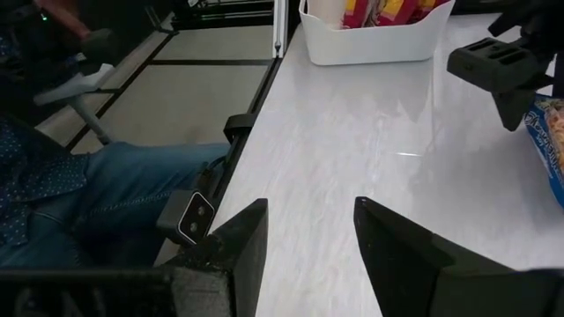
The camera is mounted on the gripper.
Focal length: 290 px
How much more forward travel do the fingers need to be level with the blue packet at column 543, row 120? Ignoring sideways offset, the blue packet at column 543, row 120 is ahead of the fingertips along the gripper's pointing direction by 16.7 cm.
In the wrist camera's image, what's the vertical gap between the white tray at column 402, row 43 and the gripper's pointing direction? In the end effector frame, the vertical misalignment between the approach axis and the white tray at column 402, row 43 is 6.8 cm up.
The white tray at column 402, row 43, left or right of the fingertips, and how much? For the fingers to line up with the white tray at column 402, row 43, the hand should shift 14.6 cm to the right.
The blue packet at column 543, row 120, left or right of the fingertips, and how much? Relative to the jaws, the side-to-side position of the blue packet at column 543, row 120 is 23.4 cm to the right.
